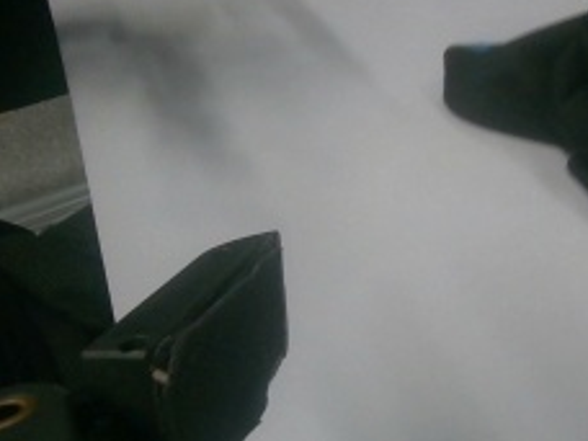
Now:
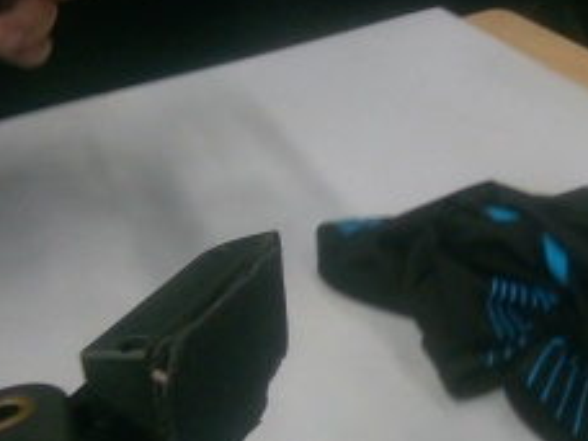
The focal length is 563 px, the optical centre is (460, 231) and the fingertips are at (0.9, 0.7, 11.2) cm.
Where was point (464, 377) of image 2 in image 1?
out of view
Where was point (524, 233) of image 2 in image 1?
out of view
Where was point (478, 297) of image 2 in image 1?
out of view
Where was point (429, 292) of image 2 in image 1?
[583, 102]
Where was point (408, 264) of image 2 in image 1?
[556, 76]
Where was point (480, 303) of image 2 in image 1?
out of view
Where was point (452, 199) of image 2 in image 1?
out of view
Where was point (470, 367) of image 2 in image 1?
out of view
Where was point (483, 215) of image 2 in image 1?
out of view
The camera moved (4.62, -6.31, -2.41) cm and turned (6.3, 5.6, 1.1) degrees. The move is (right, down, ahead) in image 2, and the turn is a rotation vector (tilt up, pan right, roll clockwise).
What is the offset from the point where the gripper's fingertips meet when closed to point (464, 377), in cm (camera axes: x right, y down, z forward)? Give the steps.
Match in image 1: out of view, so can't triangulate
Depth by eye ≈ 28.2 cm
Right of the camera = (x - centre x) · depth / focal length = (464 - 460) · 28.2 / 563 = 0.2 cm
Down from the camera = (y - centre y) · depth / focal length = (377 - 231) · 28.2 / 563 = 7.3 cm
Offset = (right, down, depth) - fingertips = (0.2, 7.3, 28.2) - (0.9, 0.7, 11.2) = (-0.7, 6.6, 17.0) cm
Would closing now pinch that exact spot? no
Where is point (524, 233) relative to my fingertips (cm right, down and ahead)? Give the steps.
Match in image 1: out of view, so can't triangulate
Depth by eye ≈ 27.0 cm
Right of the camera = (x - centre x) · depth / focal length = (524 - 460) · 27.0 / 563 = 3.1 cm
Down from the camera = (y - centre y) · depth / focal length = (233 - 231) · 27.0 / 563 = 0.1 cm
Offset = (right, down, depth) - fingertips = (3.1, 0.1, 27.0) - (0.9, 0.7, 11.2) = (2.2, -0.6, 15.8) cm
Would closing now pinch that exact spot? no
